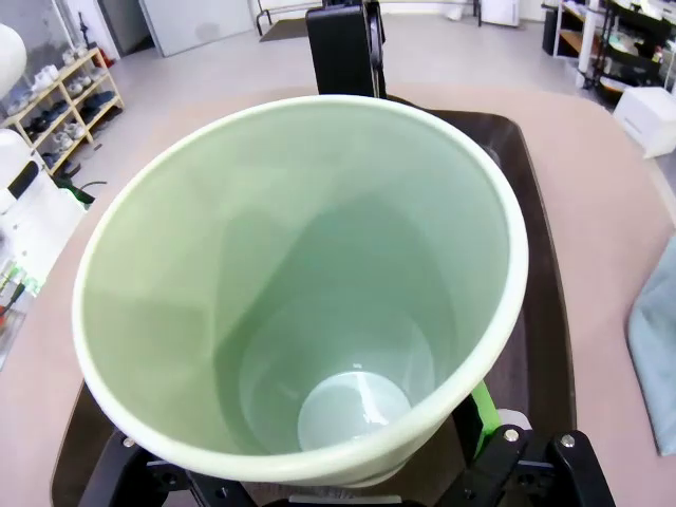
The tumbler at (x=307, y=265) from point (x=266, y=299), distance? Report lengths in cm. Answer in JSON. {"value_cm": 2.0}
Point (x=356, y=108) from point (x=161, y=292), distance? Report lengths in cm. Answer in JSON. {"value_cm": 8.0}
Point (x=658, y=183) from point (x=608, y=48), distance? Report lengths in cm. Answer in JSON. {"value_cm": 85.9}
Point (x=193, y=81) from point (x=74, y=192), distance? Report lengths in cm. Answer in JSON. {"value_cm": 260.8}
Tell me which of point (x=608, y=48) and the tumbler at (x=307, y=265) sits nearer to the lens. Answer in JSON. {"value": "tumbler at (x=307, y=265)"}
Tell which is farther away: point (x=356, y=108) or point (x=74, y=192). Answer in JSON. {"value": "point (x=74, y=192)"}
